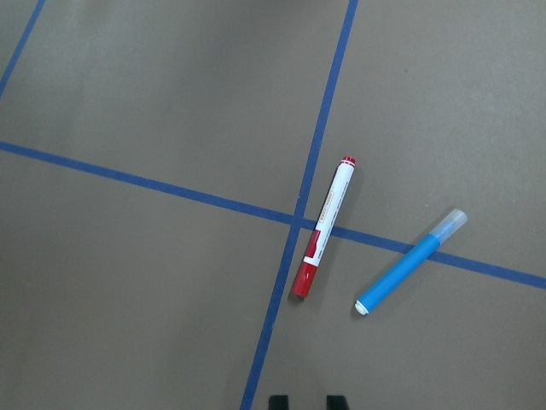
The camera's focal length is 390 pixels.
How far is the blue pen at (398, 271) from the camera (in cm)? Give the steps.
Real span: about 13.4 cm
Edge pixels: (358, 310), (463, 211)
Span in the image = sqrt((463 - 358)^2 + (310 - 211)^2) = 144 px
Distance = focal length * real span / span in the image = 390 * 13.4 / 144 = 36.3 cm
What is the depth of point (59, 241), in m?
0.423
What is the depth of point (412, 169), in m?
0.394
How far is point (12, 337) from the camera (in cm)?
40.3
